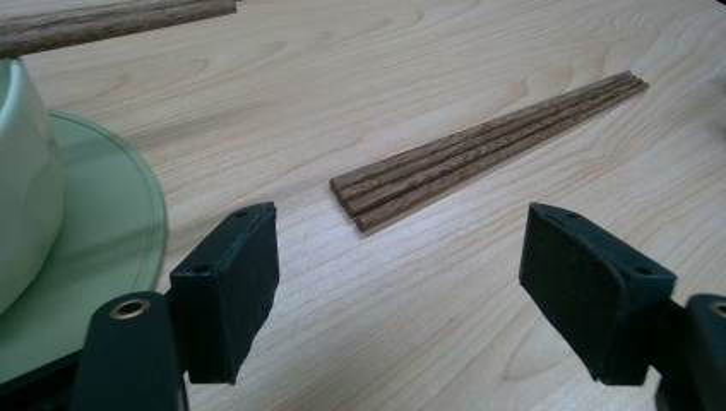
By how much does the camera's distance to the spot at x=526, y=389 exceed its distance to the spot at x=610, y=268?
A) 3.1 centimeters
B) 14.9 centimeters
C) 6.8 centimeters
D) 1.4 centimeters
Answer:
C
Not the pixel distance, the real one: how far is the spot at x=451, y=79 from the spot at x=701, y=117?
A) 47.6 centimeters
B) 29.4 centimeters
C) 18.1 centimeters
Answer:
C
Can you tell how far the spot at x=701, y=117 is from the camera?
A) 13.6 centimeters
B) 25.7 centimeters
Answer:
B
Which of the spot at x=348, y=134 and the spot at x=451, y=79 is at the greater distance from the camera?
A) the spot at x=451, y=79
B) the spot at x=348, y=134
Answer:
A
